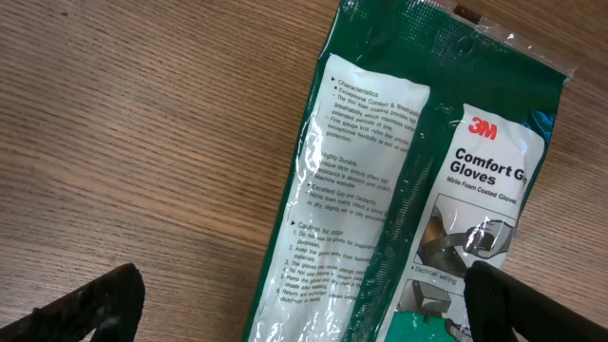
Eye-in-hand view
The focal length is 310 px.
Using the camera on the wrist, should the hand be nudged up or down to point right at the green packet at (431, 110)?
Up, as the camera sees it.

State whether the green packet at (431, 110) appears left or right of the gripper.
Confirmed: right.

